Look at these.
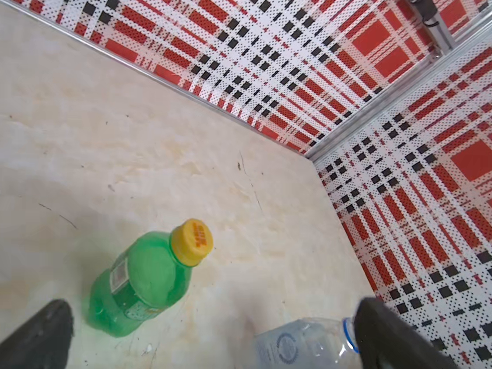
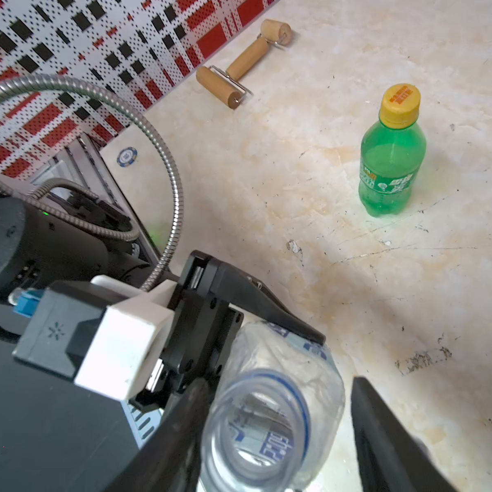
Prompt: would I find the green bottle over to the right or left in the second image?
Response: right

